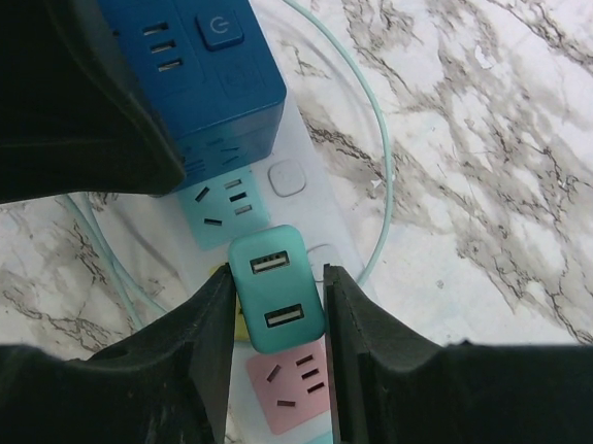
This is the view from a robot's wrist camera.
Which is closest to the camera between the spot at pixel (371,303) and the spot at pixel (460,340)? The spot at pixel (371,303).
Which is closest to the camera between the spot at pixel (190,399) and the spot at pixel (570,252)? The spot at pixel (190,399).
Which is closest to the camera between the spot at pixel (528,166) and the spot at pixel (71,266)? The spot at pixel (71,266).
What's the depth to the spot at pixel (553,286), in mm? 229 millimeters.
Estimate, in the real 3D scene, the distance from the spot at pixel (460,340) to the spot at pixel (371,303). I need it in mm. 139 millimeters.
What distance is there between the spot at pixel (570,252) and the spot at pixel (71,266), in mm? 273 millimeters.
